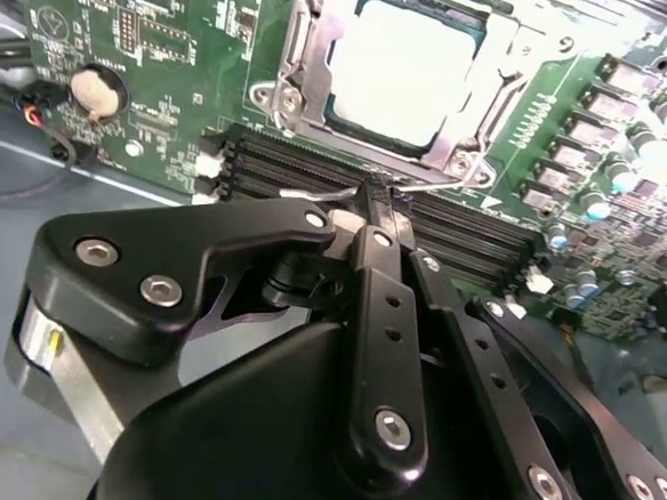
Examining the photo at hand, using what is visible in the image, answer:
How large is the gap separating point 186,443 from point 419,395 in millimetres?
34

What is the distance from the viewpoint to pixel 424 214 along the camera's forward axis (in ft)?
0.65

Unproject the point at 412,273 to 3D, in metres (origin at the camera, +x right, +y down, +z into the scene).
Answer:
(0.021, 0.006, 0.117)

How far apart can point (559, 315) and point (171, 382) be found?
204 mm

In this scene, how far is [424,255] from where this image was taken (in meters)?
0.13

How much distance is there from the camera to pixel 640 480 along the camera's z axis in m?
0.08

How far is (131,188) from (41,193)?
3.6 cm

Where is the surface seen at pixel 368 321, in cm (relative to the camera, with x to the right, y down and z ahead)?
(0.6, 1.3, 8.2)

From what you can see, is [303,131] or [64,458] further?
[303,131]

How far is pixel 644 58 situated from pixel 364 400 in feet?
0.49

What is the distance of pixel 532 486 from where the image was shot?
2.47 inches

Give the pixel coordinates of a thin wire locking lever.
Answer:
(426, 187)

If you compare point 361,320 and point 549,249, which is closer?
point 361,320

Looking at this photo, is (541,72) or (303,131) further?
(303,131)

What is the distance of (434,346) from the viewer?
0.323 feet

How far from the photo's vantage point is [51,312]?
0.07 meters

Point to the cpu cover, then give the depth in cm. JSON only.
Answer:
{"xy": [305, 57], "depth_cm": 15.7}

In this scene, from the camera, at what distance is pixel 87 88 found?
0.598ft

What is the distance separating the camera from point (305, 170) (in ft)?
0.63
